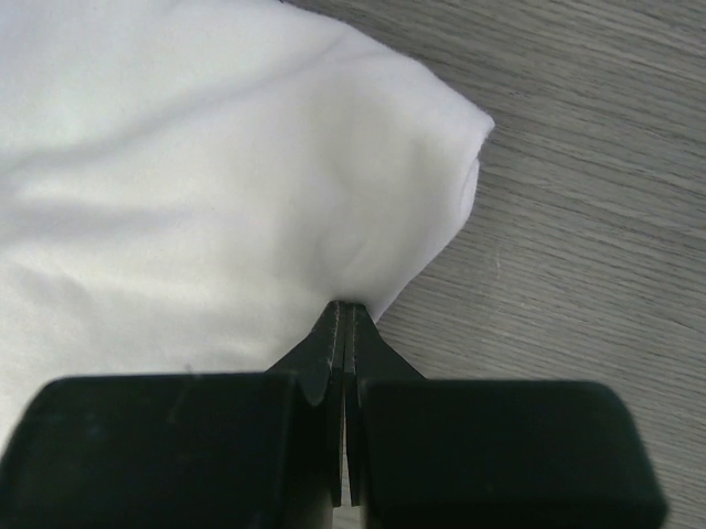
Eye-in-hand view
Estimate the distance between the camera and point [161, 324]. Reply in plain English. The picture puts point [161, 324] at a depth of 13.9 cm.
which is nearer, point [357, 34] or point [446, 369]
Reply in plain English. Looking at point [357, 34] and point [446, 369], the camera sits closer to point [357, 34].
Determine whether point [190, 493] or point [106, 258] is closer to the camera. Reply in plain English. Looking at point [190, 493] and point [106, 258], what sits nearer the lens is point [190, 493].
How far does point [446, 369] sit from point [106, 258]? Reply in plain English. The 3D distance between point [106, 258] and point [446, 369] comes to 12.0 cm.
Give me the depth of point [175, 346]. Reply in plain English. Relative to the camera, point [175, 346] sits at a depth of 14.2 cm.
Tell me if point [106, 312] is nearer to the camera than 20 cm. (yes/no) yes
